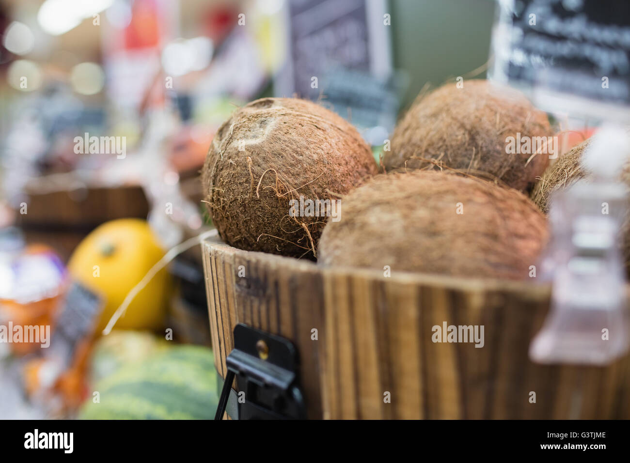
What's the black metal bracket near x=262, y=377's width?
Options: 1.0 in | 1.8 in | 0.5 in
1.8 in

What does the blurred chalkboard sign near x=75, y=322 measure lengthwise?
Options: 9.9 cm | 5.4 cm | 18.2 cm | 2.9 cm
9.9 cm

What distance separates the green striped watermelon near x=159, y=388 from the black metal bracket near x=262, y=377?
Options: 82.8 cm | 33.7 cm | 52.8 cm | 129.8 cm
33.7 cm

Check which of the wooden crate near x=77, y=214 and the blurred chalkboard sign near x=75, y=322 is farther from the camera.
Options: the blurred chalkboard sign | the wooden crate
the wooden crate

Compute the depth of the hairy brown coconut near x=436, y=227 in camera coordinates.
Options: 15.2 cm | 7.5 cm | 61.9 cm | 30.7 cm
30.7 cm

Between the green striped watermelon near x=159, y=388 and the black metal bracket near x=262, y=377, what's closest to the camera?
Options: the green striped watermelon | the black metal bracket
the black metal bracket

